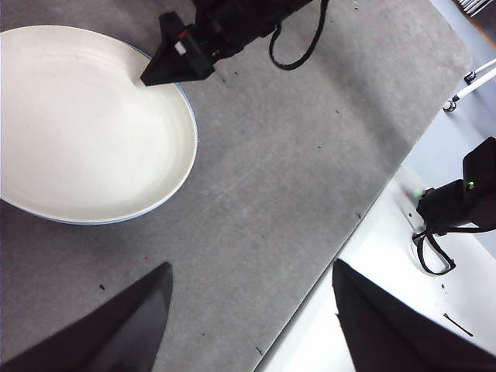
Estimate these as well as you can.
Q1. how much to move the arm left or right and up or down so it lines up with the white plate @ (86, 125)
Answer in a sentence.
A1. You'd go 15.3 cm to the left and 1.1 cm up.

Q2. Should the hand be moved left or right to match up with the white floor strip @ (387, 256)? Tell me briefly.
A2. Looks like right.

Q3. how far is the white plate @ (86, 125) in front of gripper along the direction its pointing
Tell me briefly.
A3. Still 21.5 cm.

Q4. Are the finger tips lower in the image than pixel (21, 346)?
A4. No.

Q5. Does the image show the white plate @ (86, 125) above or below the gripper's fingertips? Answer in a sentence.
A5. In the image, the white plate @ (86, 125) is above the gripper's fingertips.

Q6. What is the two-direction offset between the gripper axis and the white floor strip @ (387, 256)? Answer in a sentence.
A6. The sideways and vertical offset from the gripper's axis to the white floor strip @ (387, 256) is 17.5 cm to the right and 17.8 cm down.

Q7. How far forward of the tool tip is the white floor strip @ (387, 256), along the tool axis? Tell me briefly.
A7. About 29.7 cm, forward only.

